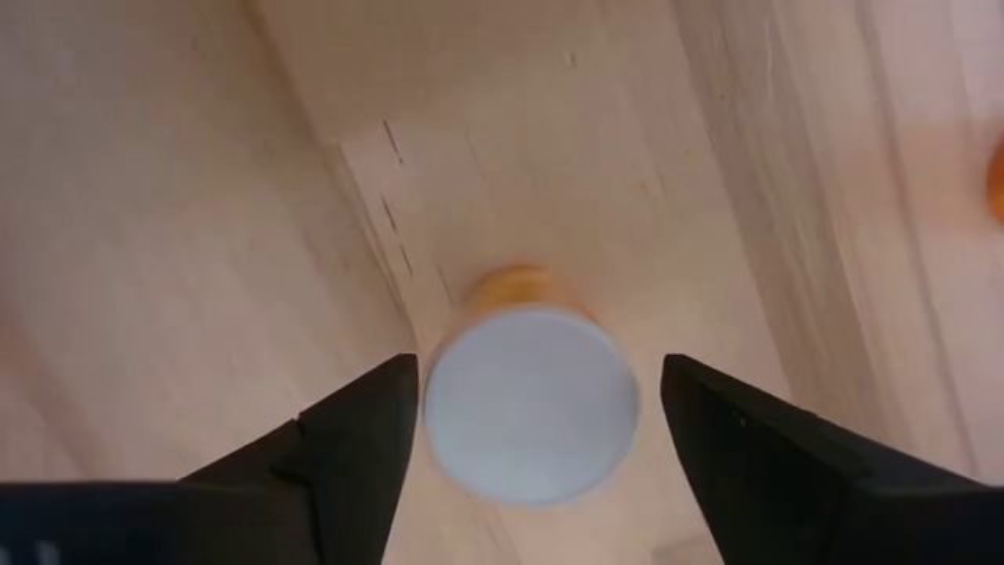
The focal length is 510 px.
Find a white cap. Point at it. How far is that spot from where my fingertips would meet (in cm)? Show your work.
Where the fingertips would meet: pixel (547, 373), depth ≈ 10.9 cm
White cap: pixel (531, 393), depth ≈ 10.6 cm
Ahead = object depth - fingertip depth = 10.6 - 10.9 = -0.3 cm
Right of the fingertips ≈ -0.4 cm
Down from the fingertips ≈ 0.4 cm
Total distance = √(ahead² + right² + down²) = √((-0.3)² + (-0.4)² + 0.4²) = 0.6 cm
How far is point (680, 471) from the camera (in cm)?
18.5
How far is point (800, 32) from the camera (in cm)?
15.1
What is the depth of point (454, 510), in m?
0.19
